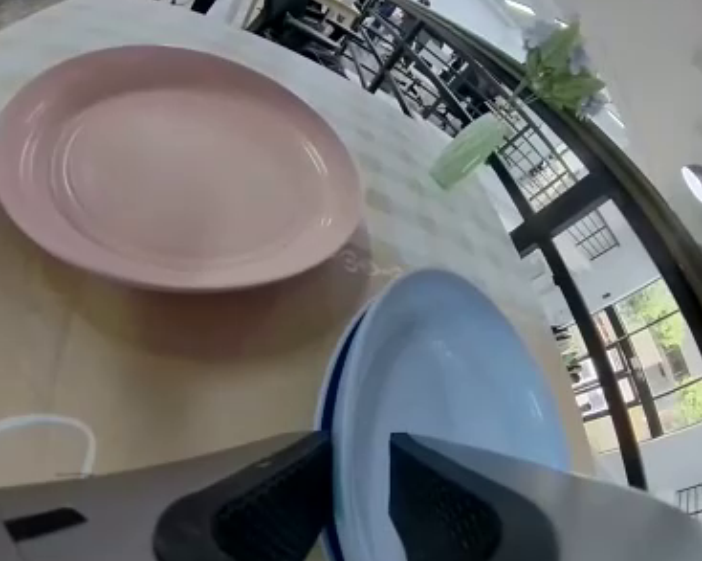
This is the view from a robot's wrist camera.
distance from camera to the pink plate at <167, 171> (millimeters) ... 177
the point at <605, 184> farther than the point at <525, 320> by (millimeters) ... 69
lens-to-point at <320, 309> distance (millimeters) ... 189
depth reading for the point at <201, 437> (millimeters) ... 114
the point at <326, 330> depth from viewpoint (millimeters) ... 182
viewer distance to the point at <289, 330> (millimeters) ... 168
